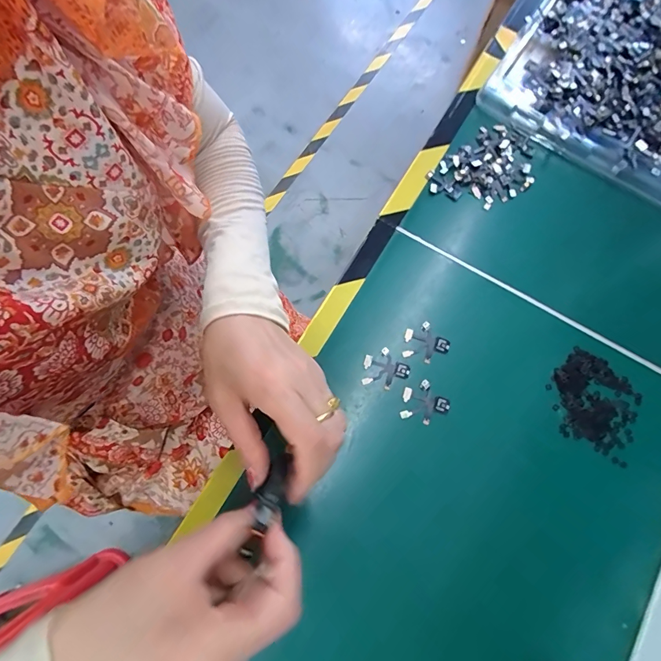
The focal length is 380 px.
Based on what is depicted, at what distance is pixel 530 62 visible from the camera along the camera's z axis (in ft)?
1.176

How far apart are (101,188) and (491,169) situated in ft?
1.005

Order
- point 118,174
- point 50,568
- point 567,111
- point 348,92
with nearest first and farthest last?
point 118,174 → point 567,111 → point 50,568 → point 348,92

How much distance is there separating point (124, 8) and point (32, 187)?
0.101m

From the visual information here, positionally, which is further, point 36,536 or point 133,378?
point 36,536

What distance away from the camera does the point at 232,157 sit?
0.328m

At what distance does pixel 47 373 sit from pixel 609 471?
1.263 ft

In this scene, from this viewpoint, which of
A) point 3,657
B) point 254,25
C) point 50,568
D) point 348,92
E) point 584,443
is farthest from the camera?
point 254,25

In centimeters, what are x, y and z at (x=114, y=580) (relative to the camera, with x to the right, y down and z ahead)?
(-10.3, 11.8, 17.9)

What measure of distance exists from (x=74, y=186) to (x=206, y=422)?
0.294m

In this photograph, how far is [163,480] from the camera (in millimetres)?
425

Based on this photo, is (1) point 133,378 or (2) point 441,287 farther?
(1) point 133,378

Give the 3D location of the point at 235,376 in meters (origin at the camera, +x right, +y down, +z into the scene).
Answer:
(-0.056, 0.027, 0.224)

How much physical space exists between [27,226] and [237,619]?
21.3cm

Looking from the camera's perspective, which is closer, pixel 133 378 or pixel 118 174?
pixel 118 174

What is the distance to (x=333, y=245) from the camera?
1166 mm

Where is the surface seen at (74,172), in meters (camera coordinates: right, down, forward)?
(-0.138, -0.085, 0.203)

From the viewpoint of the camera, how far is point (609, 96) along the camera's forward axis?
13.74 inches

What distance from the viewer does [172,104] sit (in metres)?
0.226

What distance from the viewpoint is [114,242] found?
23.0 cm

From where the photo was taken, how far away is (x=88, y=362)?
0.793ft

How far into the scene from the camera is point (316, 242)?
3.916ft

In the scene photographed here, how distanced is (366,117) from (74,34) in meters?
1.409
